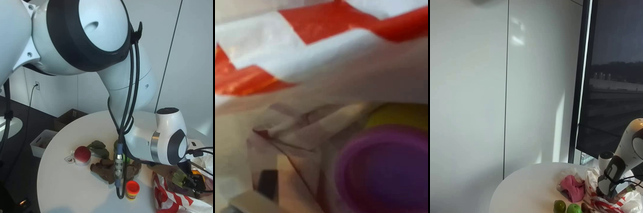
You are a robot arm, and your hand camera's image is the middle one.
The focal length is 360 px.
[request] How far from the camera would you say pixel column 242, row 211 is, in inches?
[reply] 4.2 in
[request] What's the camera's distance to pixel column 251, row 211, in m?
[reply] 0.106 m
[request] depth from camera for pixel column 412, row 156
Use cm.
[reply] 12.8 cm
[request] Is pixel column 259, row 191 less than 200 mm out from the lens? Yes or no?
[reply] yes
